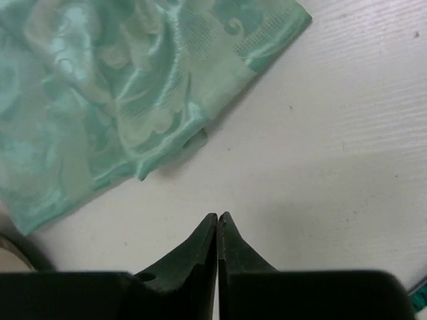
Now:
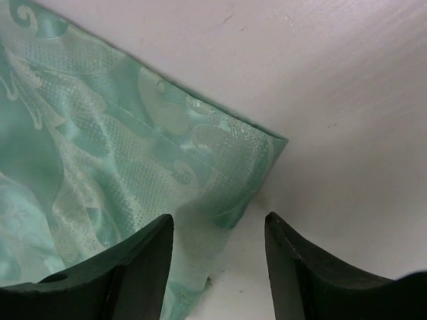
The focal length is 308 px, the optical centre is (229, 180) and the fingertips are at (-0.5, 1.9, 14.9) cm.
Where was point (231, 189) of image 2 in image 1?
[266, 41]
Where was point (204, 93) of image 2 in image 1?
out of view
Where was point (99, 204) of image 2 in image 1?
[159, 33]
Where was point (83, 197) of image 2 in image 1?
[147, 26]
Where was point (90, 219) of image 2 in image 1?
[149, 41]
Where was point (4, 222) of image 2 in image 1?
[51, 39]
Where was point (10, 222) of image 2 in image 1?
[56, 41]
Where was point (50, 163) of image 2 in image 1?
out of view
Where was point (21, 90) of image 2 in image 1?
out of view
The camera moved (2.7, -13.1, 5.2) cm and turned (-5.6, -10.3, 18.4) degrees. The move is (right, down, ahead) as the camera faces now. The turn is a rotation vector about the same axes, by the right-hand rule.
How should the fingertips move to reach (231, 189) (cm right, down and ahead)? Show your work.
Same point in image 1: (266, 41)
Lens distortion: small
With the camera's turn undone = (266, 41) rotated by (5.6, 10.3, -18.4) degrees = (271, -15)
Shift in y = -15 - 189 = -204 px
Pixels from centre = -15 - 180 = -195 px
Depth = (focal length * move down - pixels from centre * move ahead) / shift = (308 * (-13.1) - (-195) * 5.2) / (-204) = (-4034.8 - (-1014)) / (-204) = -3020.8 / (-204) = 14.8 cm
Right of the camera = (x - centre x) * depth / focal length = (231 - 229) * 14.8 / 308 = 0.1 cm
Down from the camera = (y - centre y) * depth / focal length = (189 - 180) * 14.8 / 308 = 0.4 cm
Offset = (right, down, depth) - fingertips = (0.1, 0.4, 14.8) - (-0.5, 1.9, 14.9) = (0.6, -1.5, -0.1) cm
Between the fingers? maybe
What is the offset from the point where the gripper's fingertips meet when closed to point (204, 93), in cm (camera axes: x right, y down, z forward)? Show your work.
Same point in image 1: out of view, so can't triangulate
Depth by eye ~ 13.3 cm
Right of the camera = (x - centre x) * depth / focal length = (204 - 229) * 13.3 / 308 = -1.1 cm
Down from the camera = (y - centre y) * depth / focal length = (93 - 180) * 13.3 / 308 = -3.8 cm
Offset = (right, down, depth) - fingertips = (-1.1, -3.8, 13.3) - (-0.5, 1.9, 14.9) = (-0.6, -5.7, -1.6) cm
Between the fingers? no
